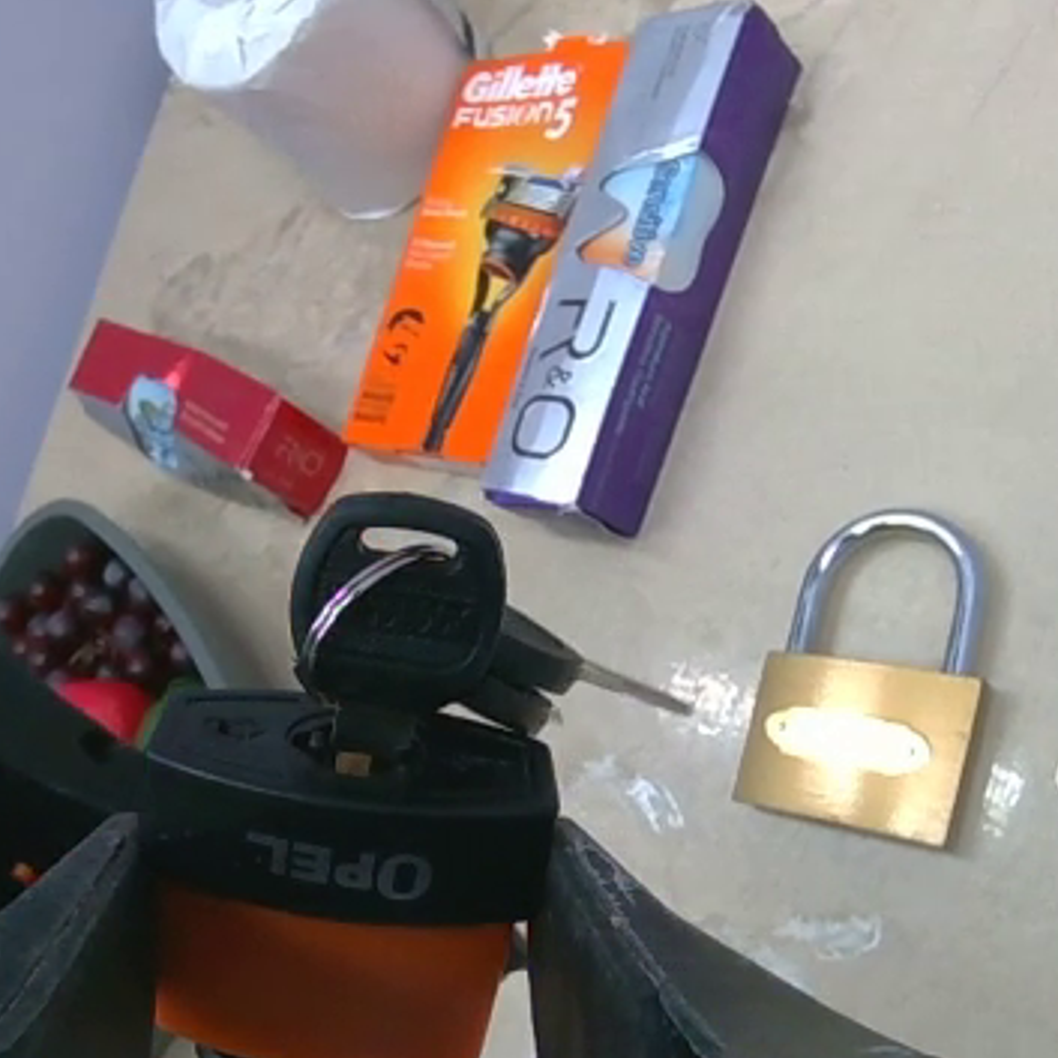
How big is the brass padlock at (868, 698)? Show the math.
True size ≈ 10.0 cm
Endpoints: (839, 823), (914, 512)
Apparent size = sqrt((914 - 839)^2 + (823 - 512)^2) = 320 px
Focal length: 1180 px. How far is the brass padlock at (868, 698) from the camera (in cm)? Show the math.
Distance from the camera = focal length * true size / apparent size = 1180 * 10.0 / 320 = 36.9 cm
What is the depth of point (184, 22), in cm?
50.8
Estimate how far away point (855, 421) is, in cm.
38.9
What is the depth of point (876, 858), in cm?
35.7
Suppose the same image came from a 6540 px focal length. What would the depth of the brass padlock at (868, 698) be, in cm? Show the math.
Distance from the camera = focal length * true size / apparent size = 6540 * 10.0 / 320 = 204.4 cm
